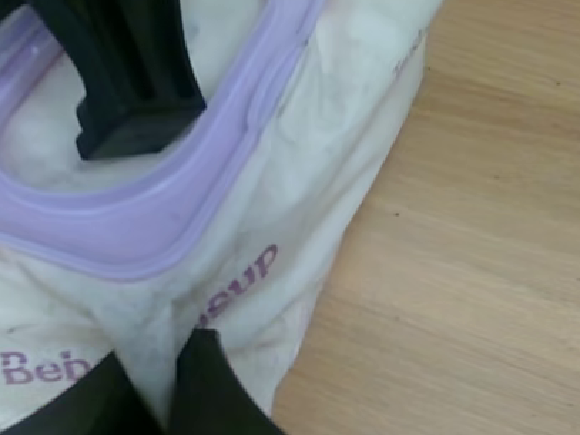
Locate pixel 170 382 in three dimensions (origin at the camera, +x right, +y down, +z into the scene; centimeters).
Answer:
(-2.3, 3.2, 10.5)

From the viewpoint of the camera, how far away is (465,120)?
8.72 inches

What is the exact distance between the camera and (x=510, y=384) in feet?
0.568

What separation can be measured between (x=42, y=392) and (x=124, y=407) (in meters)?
0.046

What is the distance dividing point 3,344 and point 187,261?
0.165 feet

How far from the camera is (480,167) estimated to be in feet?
0.693

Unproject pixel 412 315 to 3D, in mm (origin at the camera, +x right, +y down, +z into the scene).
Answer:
(39, 32, 182)

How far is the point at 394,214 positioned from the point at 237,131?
3.40 inches

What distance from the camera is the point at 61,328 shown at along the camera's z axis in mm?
117

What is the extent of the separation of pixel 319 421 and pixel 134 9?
0.402ft

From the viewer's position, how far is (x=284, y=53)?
0.146 meters

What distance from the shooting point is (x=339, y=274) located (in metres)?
0.187

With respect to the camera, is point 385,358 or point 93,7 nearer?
point 93,7

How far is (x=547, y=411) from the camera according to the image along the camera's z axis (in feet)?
0.557

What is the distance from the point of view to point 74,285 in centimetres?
10.7

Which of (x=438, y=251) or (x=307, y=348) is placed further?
(x=438, y=251)

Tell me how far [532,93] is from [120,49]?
0.548ft

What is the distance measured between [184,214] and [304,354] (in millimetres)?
75

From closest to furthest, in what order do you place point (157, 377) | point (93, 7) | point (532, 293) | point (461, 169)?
point (157, 377) → point (93, 7) → point (532, 293) → point (461, 169)

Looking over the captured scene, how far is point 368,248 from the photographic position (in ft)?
0.631

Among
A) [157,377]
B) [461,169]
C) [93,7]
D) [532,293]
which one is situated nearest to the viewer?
[157,377]

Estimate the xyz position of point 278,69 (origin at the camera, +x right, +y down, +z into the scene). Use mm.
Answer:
(-3, -37, 143)

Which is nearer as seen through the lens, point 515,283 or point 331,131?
point 331,131
